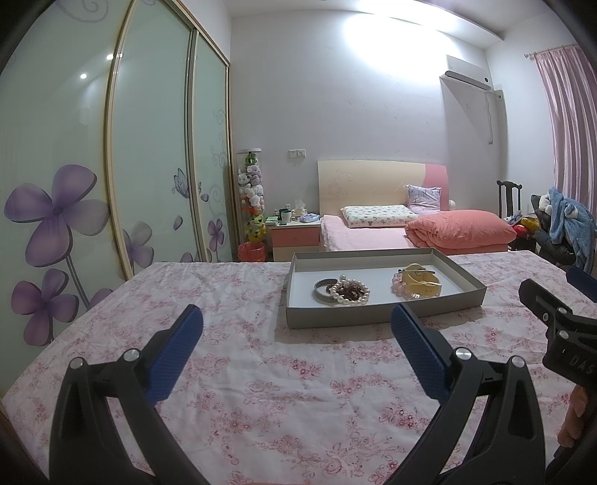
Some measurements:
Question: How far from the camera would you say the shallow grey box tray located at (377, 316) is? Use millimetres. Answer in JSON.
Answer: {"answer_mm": 285}

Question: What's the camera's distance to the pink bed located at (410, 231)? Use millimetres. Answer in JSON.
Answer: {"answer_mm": 1523}

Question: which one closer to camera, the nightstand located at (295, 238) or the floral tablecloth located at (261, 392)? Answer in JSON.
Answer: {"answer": "floral tablecloth"}

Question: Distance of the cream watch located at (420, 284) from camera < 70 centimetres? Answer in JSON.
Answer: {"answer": true}

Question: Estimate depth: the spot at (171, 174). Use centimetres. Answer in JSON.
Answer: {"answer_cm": 119.8}

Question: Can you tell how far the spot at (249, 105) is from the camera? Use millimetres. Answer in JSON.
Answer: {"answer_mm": 2041}

